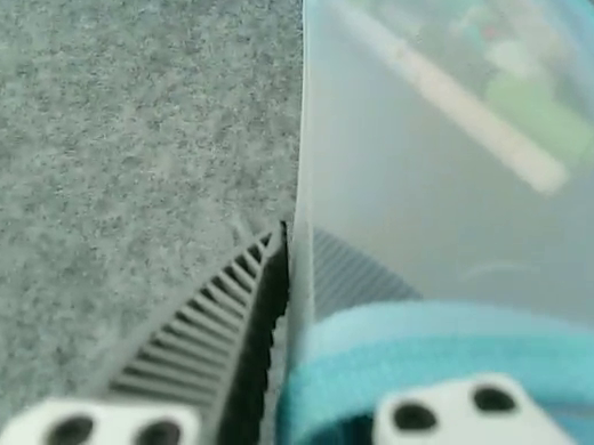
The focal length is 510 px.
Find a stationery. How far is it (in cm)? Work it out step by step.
Location: (486, 115)
Edge pixels: (338, 11), (560, 186)
Size in the image = √((560 − 338)² + (186 − 11)²) = 283 px
Real size ≈ 10.9 cm
Depth = focal length × real size ÷ size in the image = 510 × 10.9 ÷ 283 = 19.6 cm
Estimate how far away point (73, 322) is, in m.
0.189
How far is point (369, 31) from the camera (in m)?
0.204
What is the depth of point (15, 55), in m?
0.240
